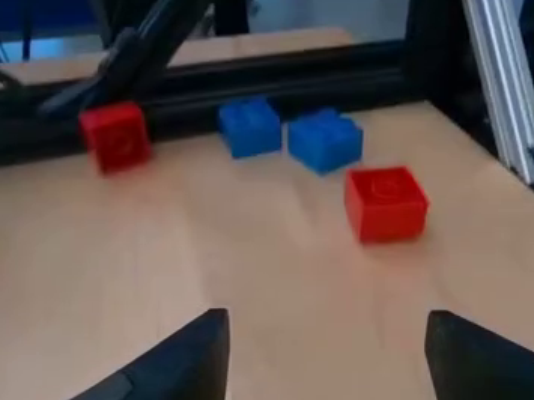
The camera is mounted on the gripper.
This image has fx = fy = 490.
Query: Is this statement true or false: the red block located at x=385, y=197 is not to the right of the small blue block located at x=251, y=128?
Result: false
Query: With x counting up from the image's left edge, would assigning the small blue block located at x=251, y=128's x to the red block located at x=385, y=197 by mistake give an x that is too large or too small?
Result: too small
